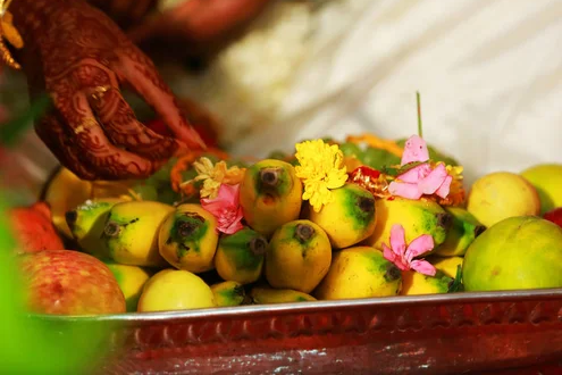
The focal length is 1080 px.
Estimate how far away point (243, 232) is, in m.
0.635
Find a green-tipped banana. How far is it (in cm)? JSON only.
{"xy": [360, 275], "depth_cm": 64.3}
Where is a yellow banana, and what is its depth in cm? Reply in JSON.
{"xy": [270, 196], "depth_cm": 62.9}
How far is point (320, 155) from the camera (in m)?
0.654
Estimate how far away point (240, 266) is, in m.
0.627
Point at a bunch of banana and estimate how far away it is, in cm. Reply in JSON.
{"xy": [270, 242], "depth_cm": 63.2}
